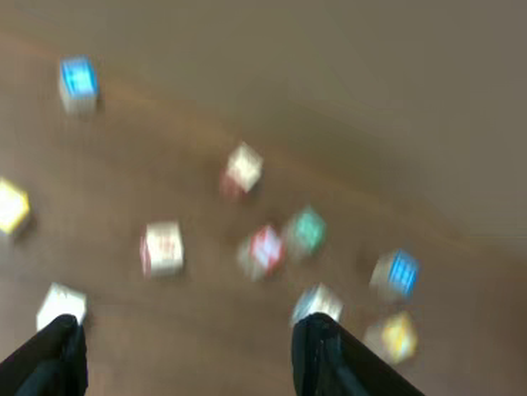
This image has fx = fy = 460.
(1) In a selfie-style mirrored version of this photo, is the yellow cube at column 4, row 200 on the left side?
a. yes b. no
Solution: b
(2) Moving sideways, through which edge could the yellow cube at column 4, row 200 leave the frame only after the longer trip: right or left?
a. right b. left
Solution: a
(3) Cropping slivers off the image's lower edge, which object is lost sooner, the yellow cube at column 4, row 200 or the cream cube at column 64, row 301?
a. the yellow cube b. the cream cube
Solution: b
